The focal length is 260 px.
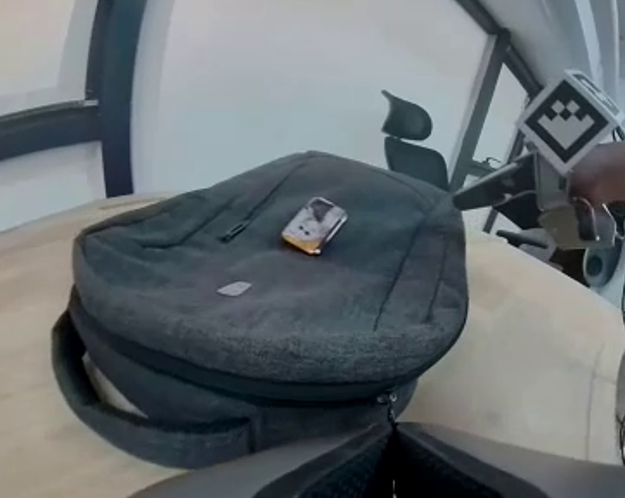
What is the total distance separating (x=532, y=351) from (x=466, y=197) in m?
0.182

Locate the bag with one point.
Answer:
(260, 286)

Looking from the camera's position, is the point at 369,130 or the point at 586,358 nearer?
the point at 586,358

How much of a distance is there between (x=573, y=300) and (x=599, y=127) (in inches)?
12.79

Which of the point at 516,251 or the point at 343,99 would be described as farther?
the point at 343,99

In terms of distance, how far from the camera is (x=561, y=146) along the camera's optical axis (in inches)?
5.67

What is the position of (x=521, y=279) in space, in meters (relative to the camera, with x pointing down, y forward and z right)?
(0.038, 0.332, 0.333)

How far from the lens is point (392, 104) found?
0.884 metres

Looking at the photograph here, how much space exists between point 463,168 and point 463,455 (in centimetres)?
168.5

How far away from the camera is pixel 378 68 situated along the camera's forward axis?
0.947 m

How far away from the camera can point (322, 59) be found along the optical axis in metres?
0.846

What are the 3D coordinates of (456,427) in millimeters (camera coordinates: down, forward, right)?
(111, 121, 85)

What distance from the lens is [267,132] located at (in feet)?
2.902

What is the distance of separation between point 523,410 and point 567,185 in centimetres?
18.8

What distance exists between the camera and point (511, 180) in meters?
0.206

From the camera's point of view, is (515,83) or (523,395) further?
(515,83)

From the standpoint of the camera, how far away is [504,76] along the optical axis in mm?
1266

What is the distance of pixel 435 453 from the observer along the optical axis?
0.195ft
